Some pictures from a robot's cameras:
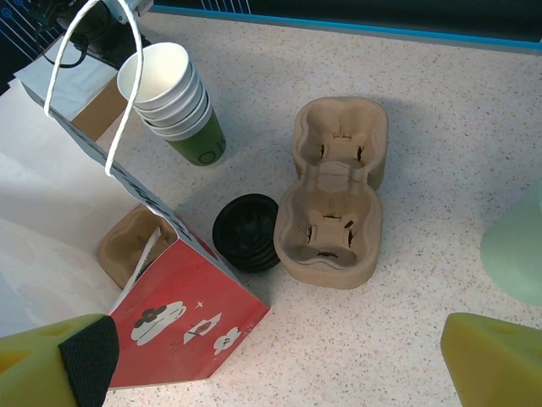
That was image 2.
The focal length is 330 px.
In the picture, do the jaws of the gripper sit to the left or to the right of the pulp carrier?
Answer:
right
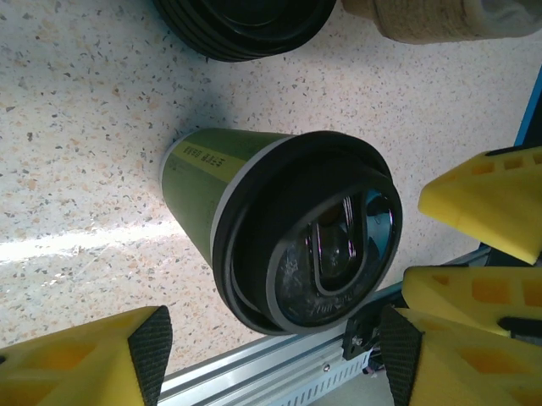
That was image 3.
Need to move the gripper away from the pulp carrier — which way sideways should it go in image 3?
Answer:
left
